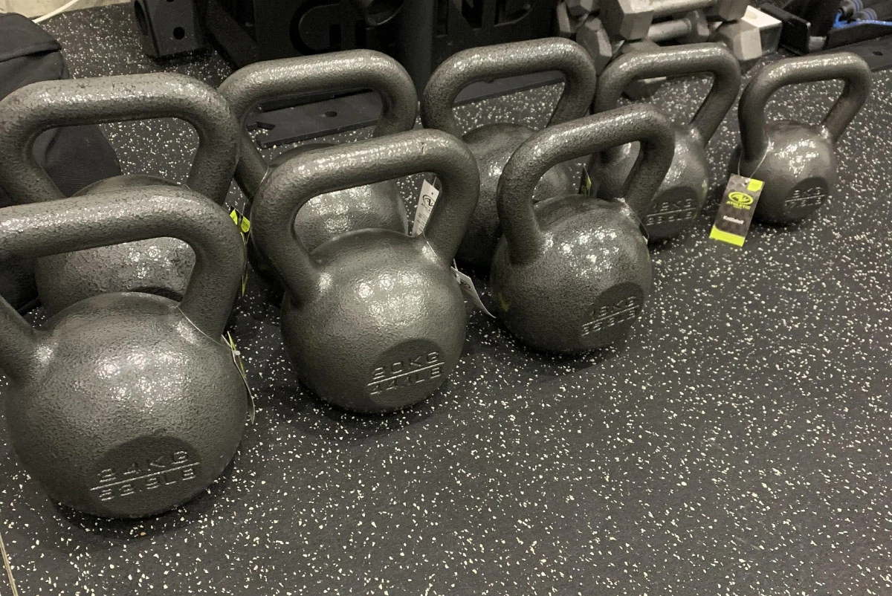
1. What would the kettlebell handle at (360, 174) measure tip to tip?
The maximum extent of the kettlebell handle at (360, 174) is roughly 20.4 cm.
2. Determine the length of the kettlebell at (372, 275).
Judging from the image, the kettlebell at (372, 275) is about 25.2 cm long.
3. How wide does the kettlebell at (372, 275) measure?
To fit around the kettlebell at (372, 275), the fingers should spread 16.3 cm.
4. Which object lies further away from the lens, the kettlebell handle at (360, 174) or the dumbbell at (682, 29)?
Of the kettlebell handle at (360, 174) and the dumbbell at (682, 29), the more distant from the viewpoint is the dumbbell.
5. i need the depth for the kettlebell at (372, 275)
The kettlebell at (372, 275) appears at a camera distance of 98.8 cm.
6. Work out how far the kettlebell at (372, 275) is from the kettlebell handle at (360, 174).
The Euclidean distance from the kettlebell at (372, 275) to the kettlebell handle at (360, 174) measures 10.1 cm.
